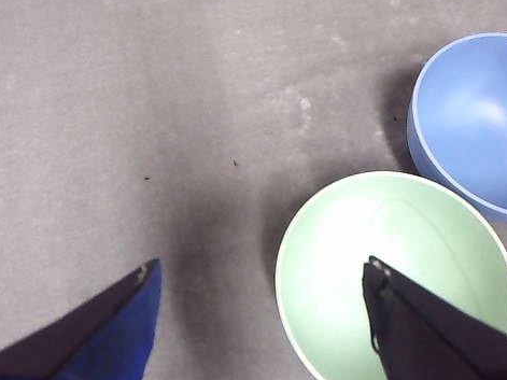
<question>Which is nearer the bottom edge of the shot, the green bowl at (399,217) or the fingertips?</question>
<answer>The fingertips are nearer the bottom of the shot than the green bowl at (399,217).</answer>
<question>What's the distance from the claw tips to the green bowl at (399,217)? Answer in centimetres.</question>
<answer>Close to 24.9 cm.</answer>
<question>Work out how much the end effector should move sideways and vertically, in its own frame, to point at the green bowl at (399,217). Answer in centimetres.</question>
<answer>Shift 10.1 cm to the right and 8.4 cm down.</answer>
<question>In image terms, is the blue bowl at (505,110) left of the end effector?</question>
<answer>Nope.</answer>
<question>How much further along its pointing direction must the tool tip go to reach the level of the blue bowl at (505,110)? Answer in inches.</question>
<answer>11.7 in.</answer>
